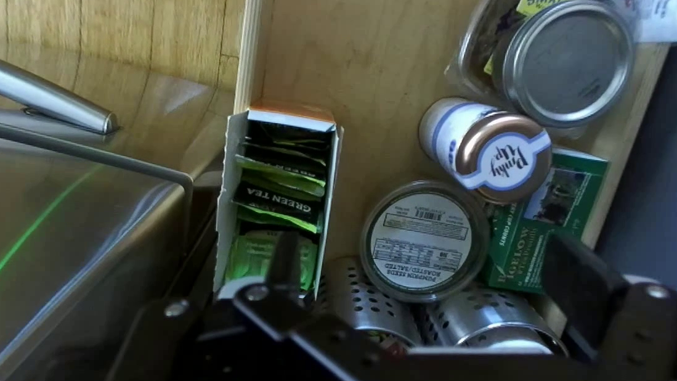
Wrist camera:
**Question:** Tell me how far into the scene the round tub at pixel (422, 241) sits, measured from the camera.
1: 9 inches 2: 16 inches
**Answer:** 2: 16 inches

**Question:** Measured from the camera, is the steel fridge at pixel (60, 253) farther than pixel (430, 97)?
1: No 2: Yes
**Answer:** 1: No

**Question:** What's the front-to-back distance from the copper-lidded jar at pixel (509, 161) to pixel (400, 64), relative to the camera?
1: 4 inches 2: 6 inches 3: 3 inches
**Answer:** 1: 4 inches

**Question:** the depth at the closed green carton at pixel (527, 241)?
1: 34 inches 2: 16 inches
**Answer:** 2: 16 inches

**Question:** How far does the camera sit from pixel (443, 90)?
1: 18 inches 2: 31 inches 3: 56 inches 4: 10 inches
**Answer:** 1: 18 inches

